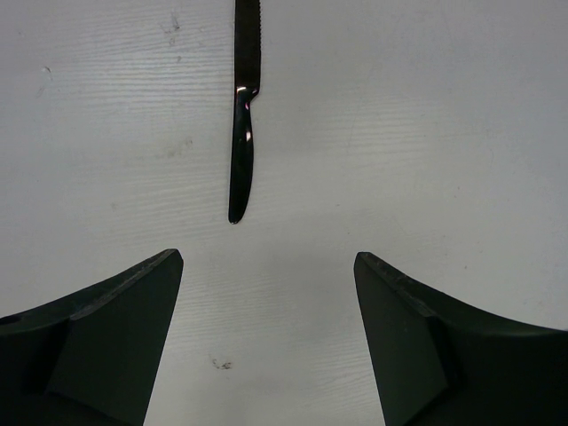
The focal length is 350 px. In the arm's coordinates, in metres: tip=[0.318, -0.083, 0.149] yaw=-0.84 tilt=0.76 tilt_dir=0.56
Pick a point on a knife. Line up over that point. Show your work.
Knife: at (241, 135)
Spot straight below the gripper: (247, 217)
Gap right in the picture ≈ -0.004 m
Gap up in the picture ≈ 0.064 m
Picture right, in the arm's axes = (cos(yaw), sin(yaw)) = (cos(-0.84), sin(-0.84)) = (0.667, -0.745)
Picture up, in the arm's axes = (-sin(yaw), cos(yaw)) = (0.745, 0.667)
Move = gap right × picture right + gap up × picture up = -0.004 × (0.667, -0.745) + 0.064 × (0.745, 0.667) = (0.045, 0.046) m
Target = tip + move = (0.318, -0.083) + (0.045, 0.046) = (0.363, -0.037) m
Length of the move = √(0.045² + 0.046²) = 0.064 m
Lined up before the move (within 0.02 m)? 0.064 ≥ 0.02, so no
